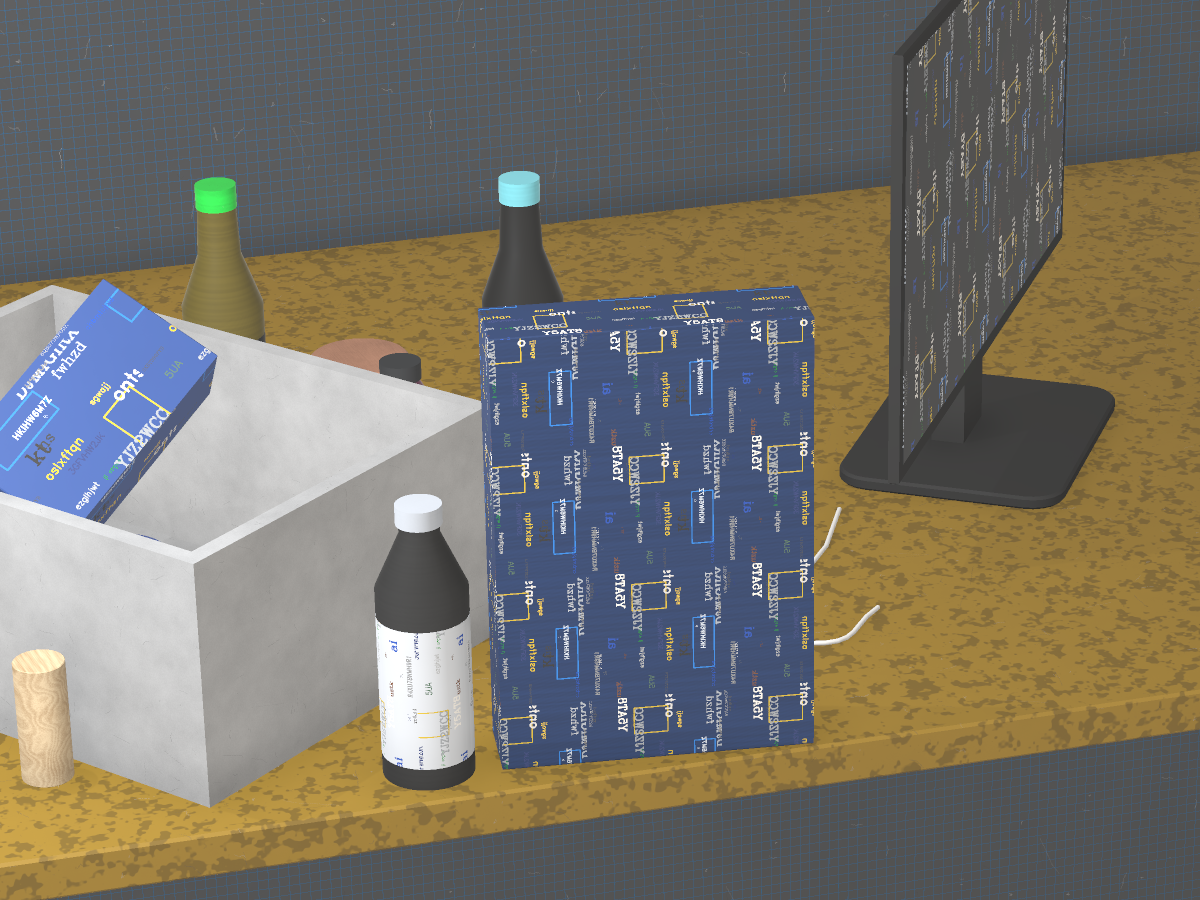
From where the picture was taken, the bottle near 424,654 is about 2.5m away.
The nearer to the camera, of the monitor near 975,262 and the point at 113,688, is the point at 113,688.
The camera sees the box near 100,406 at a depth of 2.7m.
